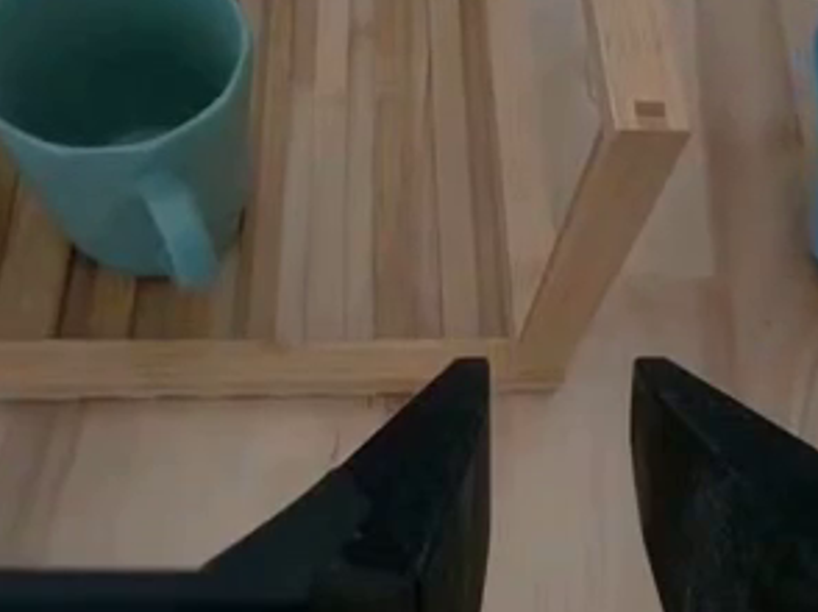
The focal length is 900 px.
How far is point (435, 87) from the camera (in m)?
0.424
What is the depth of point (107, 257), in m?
0.336
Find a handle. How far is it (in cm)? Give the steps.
Pixel: (168, 198)
Edges: (161, 176), (201, 283)
Span in the image = √((201 - 161)² + (283 - 176)²) = 114 px
True span ≈ 3.7 cm
Distance from the camera = focal length · true span / span in the image = 900 · 3.7 / 114 = 29.2 cm
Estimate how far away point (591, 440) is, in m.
0.351
